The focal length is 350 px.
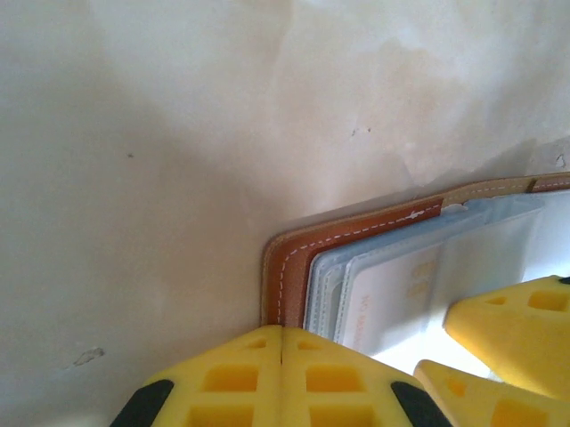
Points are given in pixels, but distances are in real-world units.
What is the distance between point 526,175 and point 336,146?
100mm

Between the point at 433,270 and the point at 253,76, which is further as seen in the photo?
the point at 433,270

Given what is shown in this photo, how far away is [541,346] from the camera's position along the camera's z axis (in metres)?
0.105

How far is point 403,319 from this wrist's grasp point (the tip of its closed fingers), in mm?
41

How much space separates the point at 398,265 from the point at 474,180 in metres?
0.045

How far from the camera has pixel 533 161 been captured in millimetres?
131

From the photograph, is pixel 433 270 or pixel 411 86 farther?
pixel 433 270

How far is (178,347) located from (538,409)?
83 mm

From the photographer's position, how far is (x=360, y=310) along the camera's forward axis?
0.095 meters

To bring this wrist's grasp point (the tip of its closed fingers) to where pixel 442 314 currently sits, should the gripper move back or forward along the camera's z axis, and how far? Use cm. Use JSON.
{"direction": "forward", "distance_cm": 2.8}

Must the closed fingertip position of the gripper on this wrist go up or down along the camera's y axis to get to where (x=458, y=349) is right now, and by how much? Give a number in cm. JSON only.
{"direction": "down", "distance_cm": 2.0}

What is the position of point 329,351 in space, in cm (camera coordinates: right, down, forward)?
(1.1, 2.9, 7.5)

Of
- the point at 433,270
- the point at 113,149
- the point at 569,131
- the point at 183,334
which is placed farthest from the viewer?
the point at 569,131

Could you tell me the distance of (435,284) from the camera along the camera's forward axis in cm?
11.0

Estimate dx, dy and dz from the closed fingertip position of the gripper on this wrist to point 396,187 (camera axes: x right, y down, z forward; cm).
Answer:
(3.1, -4.2, 0.2)

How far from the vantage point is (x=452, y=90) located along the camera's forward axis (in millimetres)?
89

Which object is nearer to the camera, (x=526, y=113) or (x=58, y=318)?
(x=58, y=318)

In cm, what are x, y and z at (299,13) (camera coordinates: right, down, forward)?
(0.4, -3.5, 6.0)

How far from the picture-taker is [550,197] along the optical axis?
13.0 cm

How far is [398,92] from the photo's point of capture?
0.263 ft

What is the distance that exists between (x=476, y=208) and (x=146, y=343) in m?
0.102

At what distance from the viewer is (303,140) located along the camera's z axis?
0.238 feet

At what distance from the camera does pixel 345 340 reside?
0.323 feet

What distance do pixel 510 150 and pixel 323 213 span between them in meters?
0.079

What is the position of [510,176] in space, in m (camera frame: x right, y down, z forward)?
(0.085, -0.015, 0.127)

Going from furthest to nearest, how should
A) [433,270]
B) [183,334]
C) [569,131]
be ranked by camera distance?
[569,131]
[433,270]
[183,334]
